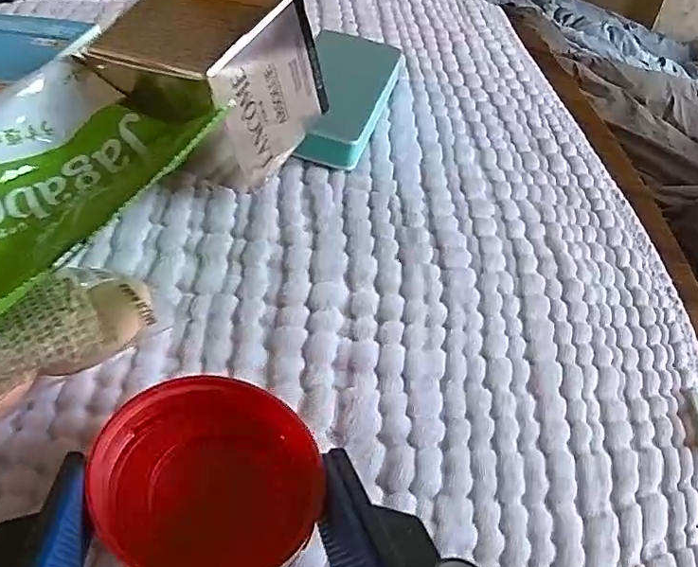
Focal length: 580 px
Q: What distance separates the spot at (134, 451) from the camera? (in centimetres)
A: The spot at (134, 451) sits 10.7 cm from the camera.
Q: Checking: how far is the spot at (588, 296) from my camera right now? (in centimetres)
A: The spot at (588, 296) lies at roughly 19.8 cm from the camera.
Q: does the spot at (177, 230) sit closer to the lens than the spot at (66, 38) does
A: yes
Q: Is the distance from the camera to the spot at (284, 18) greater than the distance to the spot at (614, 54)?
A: no
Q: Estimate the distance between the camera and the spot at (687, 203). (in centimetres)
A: In this image, the depth of the spot at (687, 203) is roughly 92.2 cm.
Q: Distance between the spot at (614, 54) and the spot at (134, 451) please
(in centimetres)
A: A string stretched from the spot at (614, 54) to the spot at (134, 451) would measure 162.5 cm.
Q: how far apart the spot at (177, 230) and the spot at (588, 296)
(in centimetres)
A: The 3D distance between the spot at (177, 230) and the spot at (588, 296) comes to 14.3 cm.
